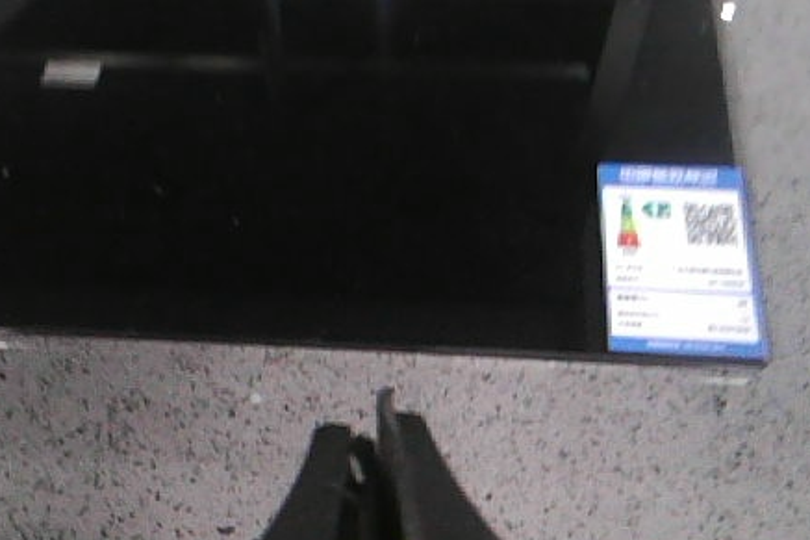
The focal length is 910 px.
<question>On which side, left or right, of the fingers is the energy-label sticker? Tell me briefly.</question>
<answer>Right!</answer>
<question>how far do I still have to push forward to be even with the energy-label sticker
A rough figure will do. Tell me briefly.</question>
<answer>About 174 millimetres, forward only.</answer>
